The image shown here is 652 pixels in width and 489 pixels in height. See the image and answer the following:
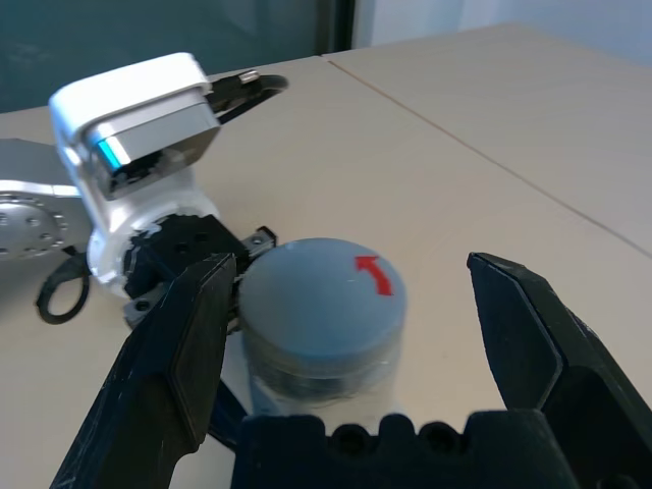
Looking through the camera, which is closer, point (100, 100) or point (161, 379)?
point (161, 379)

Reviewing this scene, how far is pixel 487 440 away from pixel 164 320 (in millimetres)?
68

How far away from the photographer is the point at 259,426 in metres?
0.06

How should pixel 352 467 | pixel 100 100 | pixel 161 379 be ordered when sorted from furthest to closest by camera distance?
1. pixel 100 100
2. pixel 161 379
3. pixel 352 467

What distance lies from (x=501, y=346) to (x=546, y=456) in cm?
4.7

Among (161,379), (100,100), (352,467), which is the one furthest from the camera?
(100,100)

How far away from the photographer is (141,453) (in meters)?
0.07

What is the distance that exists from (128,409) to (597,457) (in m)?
0.09

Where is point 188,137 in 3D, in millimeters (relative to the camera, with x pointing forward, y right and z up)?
(154, -51, 41)

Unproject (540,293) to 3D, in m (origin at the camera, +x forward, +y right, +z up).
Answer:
(0.095, 0.052, -0.012)

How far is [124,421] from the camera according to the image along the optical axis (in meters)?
0.07

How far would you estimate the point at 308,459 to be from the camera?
0.06 m

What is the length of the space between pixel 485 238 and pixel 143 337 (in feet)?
1.01

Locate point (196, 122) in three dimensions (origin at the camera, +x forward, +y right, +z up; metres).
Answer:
(0.156, -0.048, 0.047)

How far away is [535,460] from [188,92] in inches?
6.16

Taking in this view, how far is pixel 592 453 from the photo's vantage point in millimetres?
74

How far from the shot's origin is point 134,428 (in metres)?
0.07

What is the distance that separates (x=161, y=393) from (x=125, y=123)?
103mm

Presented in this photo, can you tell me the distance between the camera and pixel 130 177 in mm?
156

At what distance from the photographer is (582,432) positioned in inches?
3.01

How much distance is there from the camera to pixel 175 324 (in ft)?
0.29

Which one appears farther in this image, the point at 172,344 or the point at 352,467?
the point at 172,344

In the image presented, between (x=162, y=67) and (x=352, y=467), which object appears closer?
(x=352, y=467)
